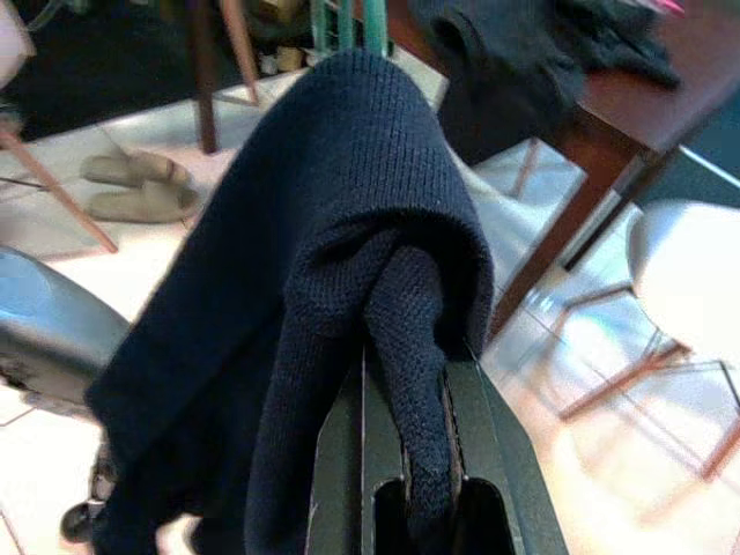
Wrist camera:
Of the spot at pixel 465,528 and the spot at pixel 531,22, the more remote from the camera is the spot at pixel 531,22.
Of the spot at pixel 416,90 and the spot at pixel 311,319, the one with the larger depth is the spot at pixel 416,90.
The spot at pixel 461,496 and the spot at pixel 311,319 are four centimetres apart.
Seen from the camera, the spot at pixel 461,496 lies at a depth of six centimetres.
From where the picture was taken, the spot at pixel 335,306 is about eight centimetres away.
